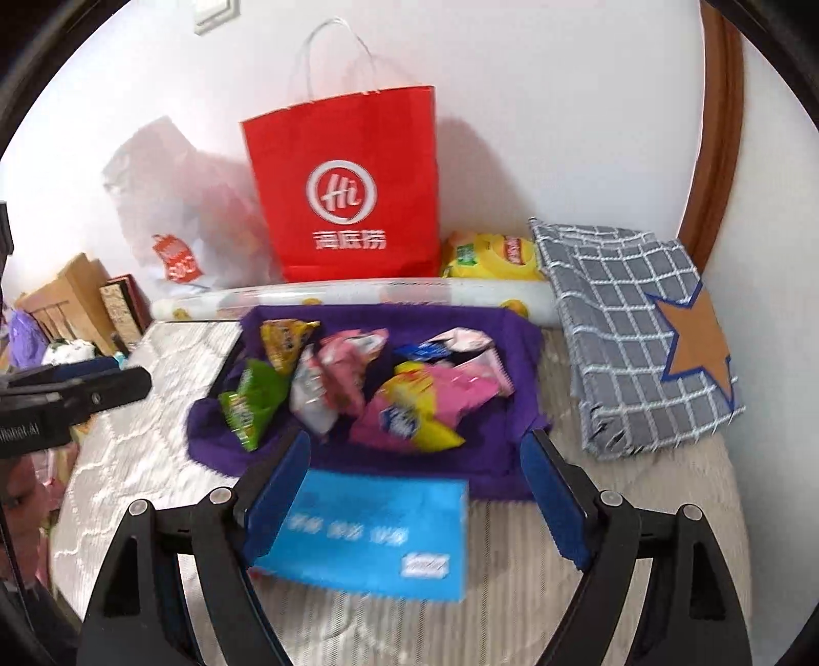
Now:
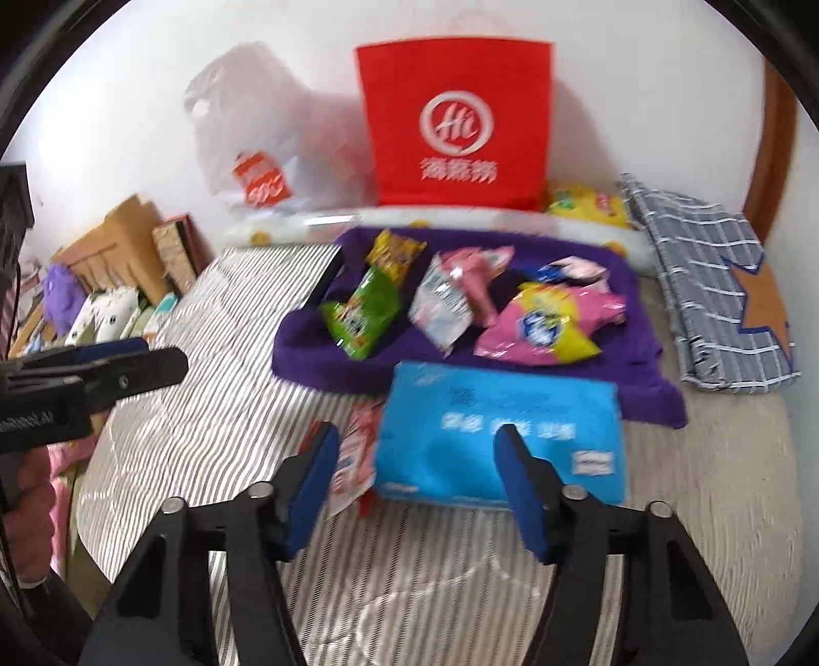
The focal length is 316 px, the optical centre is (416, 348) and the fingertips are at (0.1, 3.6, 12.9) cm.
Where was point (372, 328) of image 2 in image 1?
[258, 420]
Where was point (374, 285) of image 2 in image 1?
[255, 381]
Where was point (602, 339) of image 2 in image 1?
[479, 419]
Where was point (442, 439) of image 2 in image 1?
[289, 537]
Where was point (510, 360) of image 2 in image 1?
[380, 449]
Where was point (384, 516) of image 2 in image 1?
[271, 589]
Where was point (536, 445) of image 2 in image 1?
[366, 550]
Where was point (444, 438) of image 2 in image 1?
[290, 537]
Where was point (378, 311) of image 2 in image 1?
[262, 405]
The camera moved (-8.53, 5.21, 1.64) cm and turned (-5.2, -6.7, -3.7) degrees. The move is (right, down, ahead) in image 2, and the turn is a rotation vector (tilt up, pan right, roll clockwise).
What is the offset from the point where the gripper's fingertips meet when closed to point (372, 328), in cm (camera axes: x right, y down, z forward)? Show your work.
Same point in image 1: (258, 420)
Lens distortion: too large to triangulate
Estimated depth ≈ 27.7 cm
Right of the camera = (x − centre x) × depth ÷ focal length = (372 − 416) × 27.7 ÷ 316 = -3.9 cm
Down from the camera = (y − centre y) × depth ÷ focal length = (328 − 348) × 27.7 ÷ 316 = -1.8 cm
Offset = (right, down, depth) − fingertips = (-3.9, -1.8, 27.7) − (0.1, 3.6, 12.9) = (-4.0, -5.4, 14.8) cm
Between the fingers? no
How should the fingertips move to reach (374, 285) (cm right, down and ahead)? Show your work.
Same point in image 1: (255, 381)
Lens distortion: too large to triangulate
Estimated depth ≈ 26.9 cm
Right of the camera = (x − centre x) × depth ÷ focal length = (374 − 416) × 26.9 ÷ 316 = -3.6 cm
Down from the camera = (y − centre y) × depth ÷ focal length = (285 − 348) × 26.9 ÷ 316 = -5.4 cm
Offset = (right, down, depth) − fingertips = (-3.6, -5.4, 26.9) − (0.1, 3.6, 12.9) = (-3.7, -9.0, 14.0) cm
Between the fingers? no
